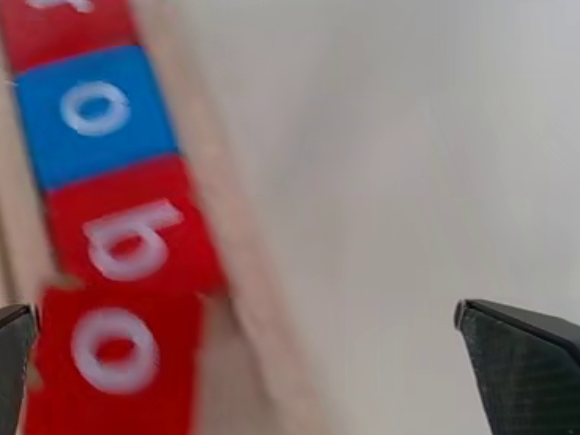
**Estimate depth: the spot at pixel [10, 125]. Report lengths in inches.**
I'd estimate 5.5 inches.

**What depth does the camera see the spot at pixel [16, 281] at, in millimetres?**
That's 124 millimetres.

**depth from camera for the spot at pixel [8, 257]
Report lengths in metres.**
The spot at pixel [8, 257] sits about 0.127 metres away.

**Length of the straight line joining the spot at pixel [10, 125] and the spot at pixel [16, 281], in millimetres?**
That's roughly 39 millimetres.

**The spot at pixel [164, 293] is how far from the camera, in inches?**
Roughly 4.8 inches.

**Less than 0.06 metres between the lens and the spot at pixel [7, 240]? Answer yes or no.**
no

